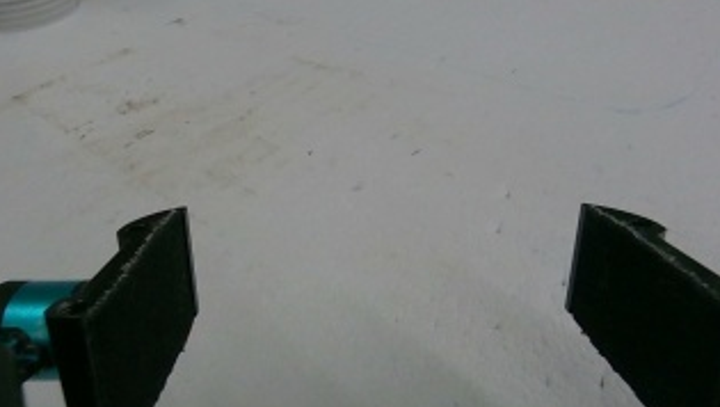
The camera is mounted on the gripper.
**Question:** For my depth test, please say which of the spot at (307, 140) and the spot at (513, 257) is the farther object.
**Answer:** the spot at (307, 140)

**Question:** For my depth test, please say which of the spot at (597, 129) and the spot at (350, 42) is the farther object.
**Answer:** the spot at (350, 42)

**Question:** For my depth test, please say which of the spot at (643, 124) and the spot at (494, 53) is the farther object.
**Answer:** the spot at (494, 53)

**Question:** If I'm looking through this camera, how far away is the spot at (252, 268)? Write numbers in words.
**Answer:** one hundred sixty-three millimetres

